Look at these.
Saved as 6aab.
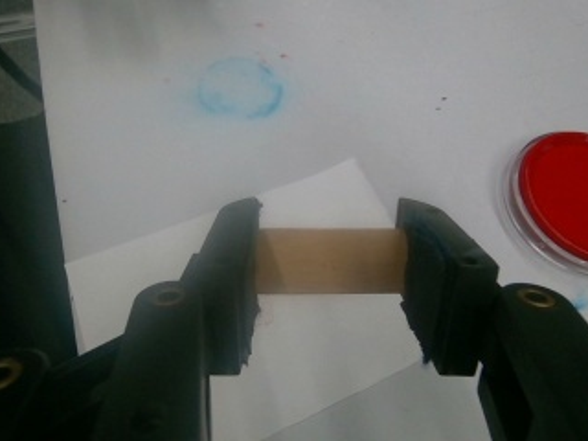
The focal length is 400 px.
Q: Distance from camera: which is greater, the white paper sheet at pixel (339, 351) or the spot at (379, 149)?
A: the spot at (379, 149)
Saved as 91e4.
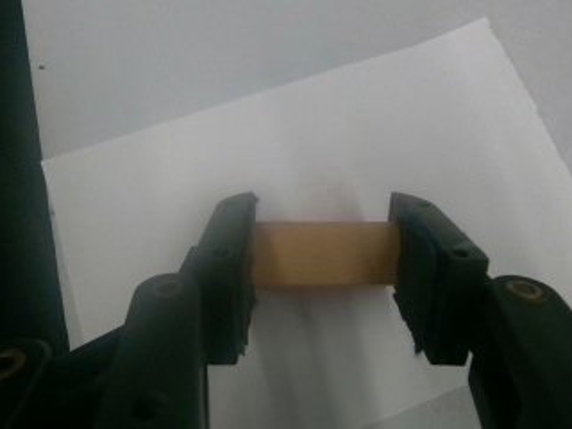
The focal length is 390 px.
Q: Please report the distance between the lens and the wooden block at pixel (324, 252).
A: 3.4 in
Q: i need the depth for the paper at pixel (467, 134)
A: 4.8 in
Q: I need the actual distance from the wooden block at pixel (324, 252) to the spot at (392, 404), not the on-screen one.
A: 2.0 in
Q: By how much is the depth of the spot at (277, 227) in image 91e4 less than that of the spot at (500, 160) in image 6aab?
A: 5.3 in
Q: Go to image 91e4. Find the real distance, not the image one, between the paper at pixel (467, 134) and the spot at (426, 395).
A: 3.1 in
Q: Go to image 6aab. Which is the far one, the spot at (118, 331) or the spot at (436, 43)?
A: the spot at (436, 43)
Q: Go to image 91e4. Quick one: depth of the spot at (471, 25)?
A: 5.2 in
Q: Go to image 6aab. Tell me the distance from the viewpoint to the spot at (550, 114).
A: 9.4 in
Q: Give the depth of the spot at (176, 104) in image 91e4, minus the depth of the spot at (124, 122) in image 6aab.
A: -3.6 in
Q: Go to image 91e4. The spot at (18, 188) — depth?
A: 4.7 in
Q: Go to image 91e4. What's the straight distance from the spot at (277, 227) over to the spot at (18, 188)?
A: 3.4 in
